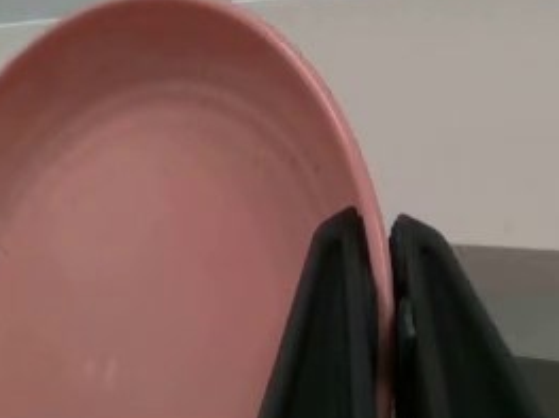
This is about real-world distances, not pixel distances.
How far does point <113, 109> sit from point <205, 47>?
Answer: 3.4 centimetres.
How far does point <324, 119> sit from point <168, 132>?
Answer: 5.3 centimetres.
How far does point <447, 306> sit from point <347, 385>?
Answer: 2.2 centimetres.
